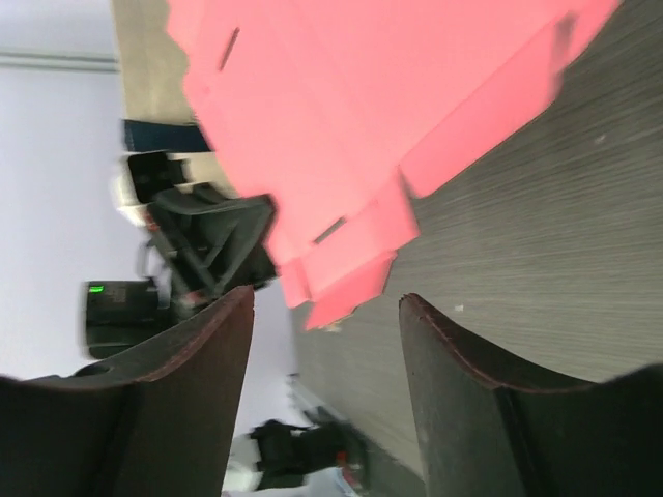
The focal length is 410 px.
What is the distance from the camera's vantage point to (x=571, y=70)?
231 millimetres

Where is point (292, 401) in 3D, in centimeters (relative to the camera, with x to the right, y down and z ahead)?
(-9.2, 35.0, 92.5)

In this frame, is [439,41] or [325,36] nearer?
[439,41]

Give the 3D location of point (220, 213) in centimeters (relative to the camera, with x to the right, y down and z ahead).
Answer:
(-7.9, -2.4, 28.5)

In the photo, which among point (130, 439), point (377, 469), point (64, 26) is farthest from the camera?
point (64, 26)

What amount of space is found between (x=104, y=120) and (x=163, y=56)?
509 mm

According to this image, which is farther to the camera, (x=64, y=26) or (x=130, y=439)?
(x=64, y=26)

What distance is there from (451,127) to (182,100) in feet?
1.320

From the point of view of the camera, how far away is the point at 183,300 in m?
0.288

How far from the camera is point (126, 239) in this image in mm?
842

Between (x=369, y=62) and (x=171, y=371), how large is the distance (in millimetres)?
140

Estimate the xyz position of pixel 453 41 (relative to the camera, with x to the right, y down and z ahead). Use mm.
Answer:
(40, -69, 134)

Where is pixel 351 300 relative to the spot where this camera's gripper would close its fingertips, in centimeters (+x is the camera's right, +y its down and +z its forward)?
(1.2, 0.8, 4.8)

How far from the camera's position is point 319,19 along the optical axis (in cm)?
17.8

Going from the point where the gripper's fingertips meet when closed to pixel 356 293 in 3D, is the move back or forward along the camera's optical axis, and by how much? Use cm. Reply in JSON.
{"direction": "forward", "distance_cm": 4.8}

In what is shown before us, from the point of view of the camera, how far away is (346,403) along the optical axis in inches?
24.20

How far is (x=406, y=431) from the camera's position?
45.2cm

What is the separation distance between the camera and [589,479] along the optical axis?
0.151 feet

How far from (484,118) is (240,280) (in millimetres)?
202

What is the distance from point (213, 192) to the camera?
0.328 meters

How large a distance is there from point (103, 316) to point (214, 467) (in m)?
0.268

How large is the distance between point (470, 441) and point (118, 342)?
1.095 feet

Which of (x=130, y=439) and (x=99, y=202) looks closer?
(x=130, y=439)

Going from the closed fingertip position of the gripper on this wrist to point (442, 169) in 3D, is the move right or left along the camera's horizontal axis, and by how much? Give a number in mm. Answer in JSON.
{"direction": "right", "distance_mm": 43}

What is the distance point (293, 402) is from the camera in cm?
91.5

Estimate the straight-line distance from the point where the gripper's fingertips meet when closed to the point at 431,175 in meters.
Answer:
0.061

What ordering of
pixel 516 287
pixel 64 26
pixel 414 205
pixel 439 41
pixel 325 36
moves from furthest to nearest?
pixel 64 26 → pixel 414 205 → pixel 516 287 → pixel 325 36 → pixel 439 41
